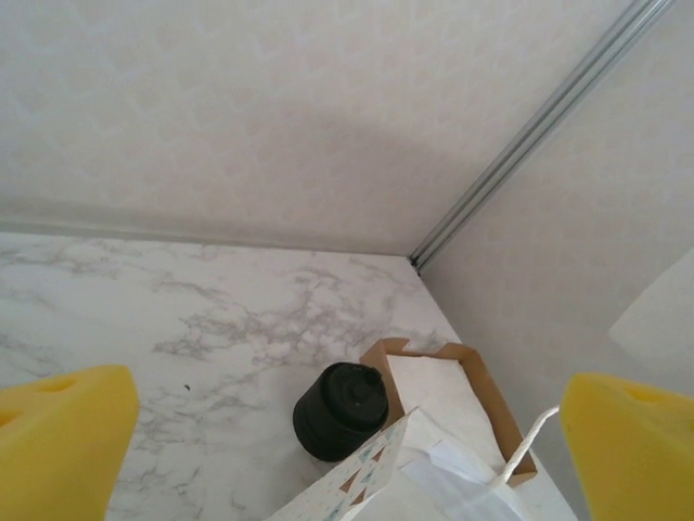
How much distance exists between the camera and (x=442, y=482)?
24.4 centimetres

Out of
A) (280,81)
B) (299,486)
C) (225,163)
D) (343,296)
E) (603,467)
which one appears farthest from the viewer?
(343,296)

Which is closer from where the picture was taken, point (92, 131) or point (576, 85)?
point (92, 131)

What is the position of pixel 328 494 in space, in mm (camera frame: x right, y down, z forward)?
(-10, 139, 248)

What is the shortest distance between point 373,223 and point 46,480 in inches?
29.76

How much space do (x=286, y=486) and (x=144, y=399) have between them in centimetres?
17.2

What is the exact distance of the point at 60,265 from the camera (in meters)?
0.476

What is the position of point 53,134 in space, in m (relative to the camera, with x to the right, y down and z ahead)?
(-0.304, -0.130, 0.437)

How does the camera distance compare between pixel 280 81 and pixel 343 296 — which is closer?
pixel 280 81

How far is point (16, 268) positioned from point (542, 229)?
2.573 feet

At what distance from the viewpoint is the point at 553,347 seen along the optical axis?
2.454 ft

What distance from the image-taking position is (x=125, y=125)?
0.461 meters

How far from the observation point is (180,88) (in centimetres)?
45.4

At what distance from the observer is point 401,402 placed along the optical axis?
0.529 meters

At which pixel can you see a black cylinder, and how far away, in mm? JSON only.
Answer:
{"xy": [341, 410], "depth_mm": 445}

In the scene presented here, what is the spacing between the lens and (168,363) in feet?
1.529

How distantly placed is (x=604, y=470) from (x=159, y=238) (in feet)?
1.960

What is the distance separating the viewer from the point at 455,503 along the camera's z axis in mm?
245
